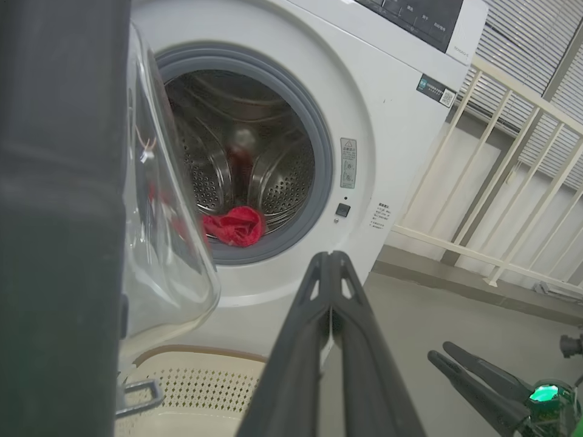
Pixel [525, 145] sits 138.7 cm from the camera.
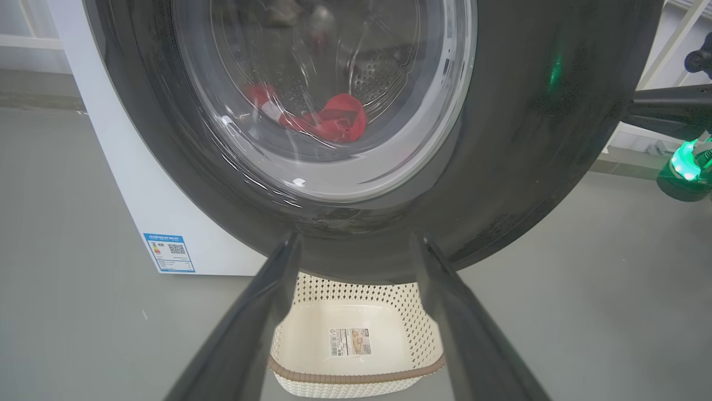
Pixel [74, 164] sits 69.9 cm from the camera.
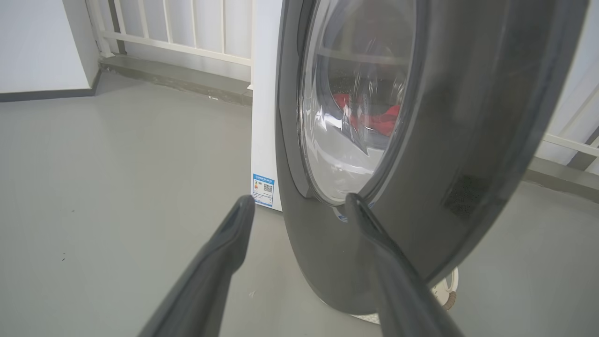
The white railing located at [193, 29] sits 119.4 cm from the camera.
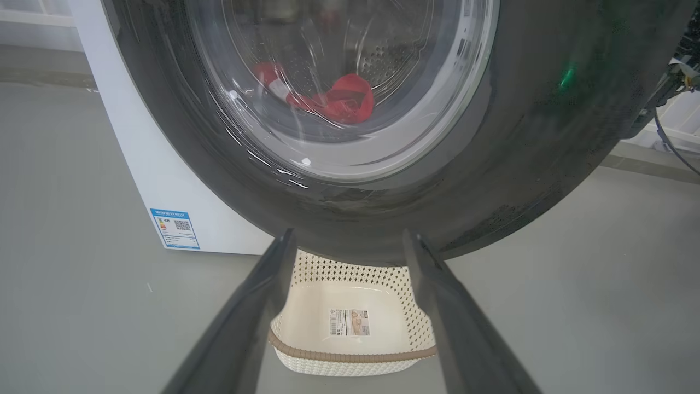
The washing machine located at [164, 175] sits 42.5 cm from the camera.
